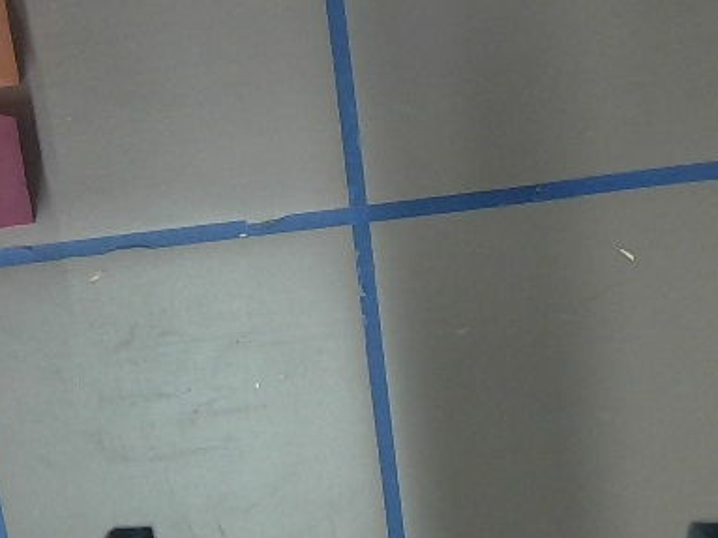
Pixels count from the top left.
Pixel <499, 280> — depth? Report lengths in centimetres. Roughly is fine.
50 centimetres
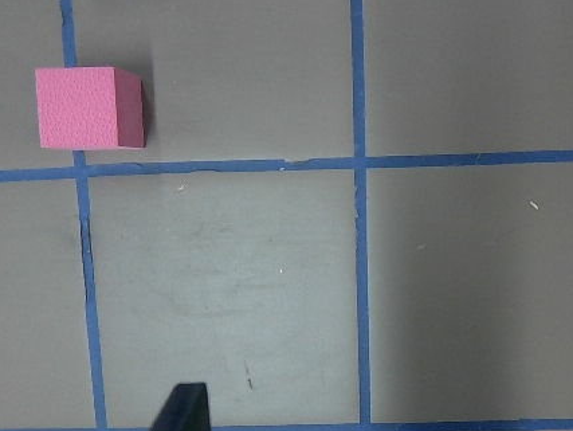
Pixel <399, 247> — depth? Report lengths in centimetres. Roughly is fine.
53 centimetres
